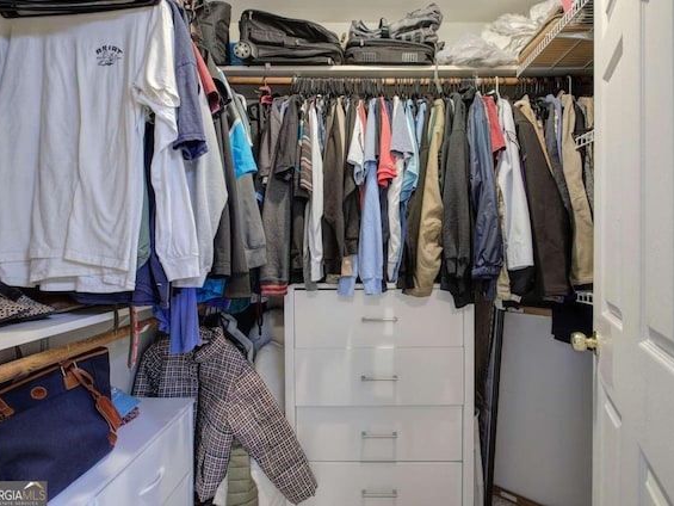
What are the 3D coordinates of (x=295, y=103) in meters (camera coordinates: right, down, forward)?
(-0.16, -0.57, 1.37)

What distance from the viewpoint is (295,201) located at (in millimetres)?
1370

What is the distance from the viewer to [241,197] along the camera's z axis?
1.13 metres

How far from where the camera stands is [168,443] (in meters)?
1.11

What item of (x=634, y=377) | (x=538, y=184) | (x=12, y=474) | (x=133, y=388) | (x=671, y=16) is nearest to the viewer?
(x=671, y=16)

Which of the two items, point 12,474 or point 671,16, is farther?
point 12,474

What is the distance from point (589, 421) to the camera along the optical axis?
4.62ft

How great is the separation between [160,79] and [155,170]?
0.19 metres

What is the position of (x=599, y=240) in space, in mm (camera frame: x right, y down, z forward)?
(620, -30, 819)

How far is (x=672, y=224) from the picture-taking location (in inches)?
18.1

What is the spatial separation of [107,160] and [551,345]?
1707 mm

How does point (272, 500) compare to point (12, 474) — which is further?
point (272, 500)

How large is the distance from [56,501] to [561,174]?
64.1 inches

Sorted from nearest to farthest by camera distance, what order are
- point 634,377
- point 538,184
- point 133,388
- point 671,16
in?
point 671,16 → point 634,377 → point 538,184 → point 133,388

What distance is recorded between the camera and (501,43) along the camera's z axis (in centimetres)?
152

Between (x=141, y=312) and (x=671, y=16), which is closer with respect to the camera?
(x=671, y=16)

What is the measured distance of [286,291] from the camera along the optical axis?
4.52 ft

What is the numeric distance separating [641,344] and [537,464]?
1.29 metres

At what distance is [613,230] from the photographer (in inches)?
28.5

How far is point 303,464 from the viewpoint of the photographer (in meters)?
1.37

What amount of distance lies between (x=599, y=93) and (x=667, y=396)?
69 centimetres

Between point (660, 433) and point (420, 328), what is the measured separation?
0.93m

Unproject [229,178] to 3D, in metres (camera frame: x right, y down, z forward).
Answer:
(-0.31, -0.22, 1.07)
